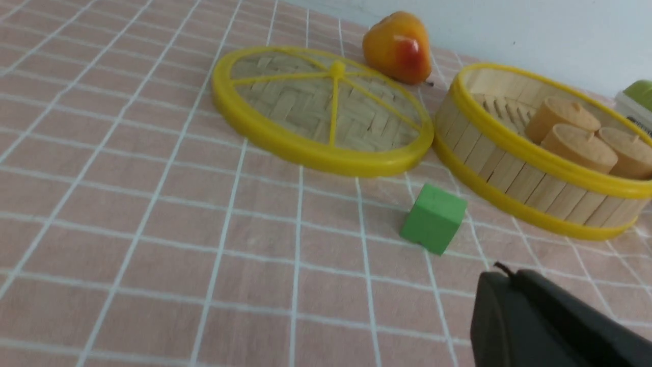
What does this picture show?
A tiled-pattern surface holds a small block, a round woven basket with items inside, its lid, and a red and yellow fruit, with part of a dark gripper in the lower right corner.

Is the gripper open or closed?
Can't tell; only part is visible

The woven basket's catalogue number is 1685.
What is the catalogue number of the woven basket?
1685

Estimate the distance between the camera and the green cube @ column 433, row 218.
12.9 inches.

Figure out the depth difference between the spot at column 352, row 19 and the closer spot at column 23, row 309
20.1 inches.

